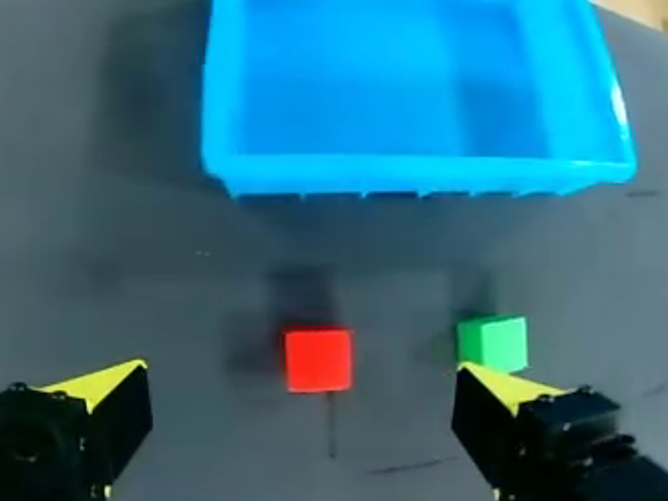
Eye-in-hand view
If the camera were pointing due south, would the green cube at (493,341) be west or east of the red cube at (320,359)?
west
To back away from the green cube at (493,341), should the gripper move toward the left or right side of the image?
left
